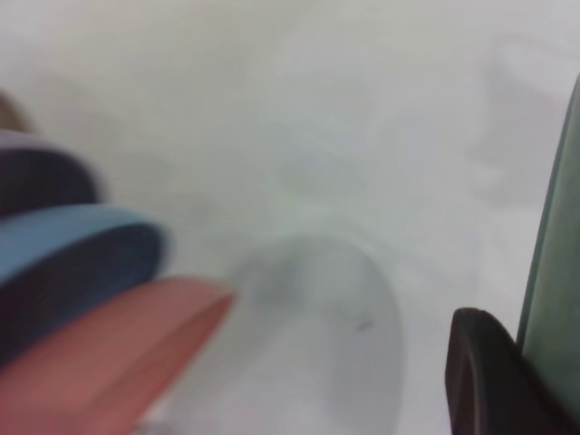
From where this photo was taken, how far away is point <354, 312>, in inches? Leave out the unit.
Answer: 15.5
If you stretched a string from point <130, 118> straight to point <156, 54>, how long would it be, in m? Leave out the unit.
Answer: 0.058
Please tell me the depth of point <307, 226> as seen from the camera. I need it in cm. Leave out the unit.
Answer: 40.4
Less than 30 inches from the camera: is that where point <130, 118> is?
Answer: Yes.
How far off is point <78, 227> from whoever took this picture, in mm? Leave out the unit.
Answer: 173
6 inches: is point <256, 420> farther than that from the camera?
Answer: Yes.
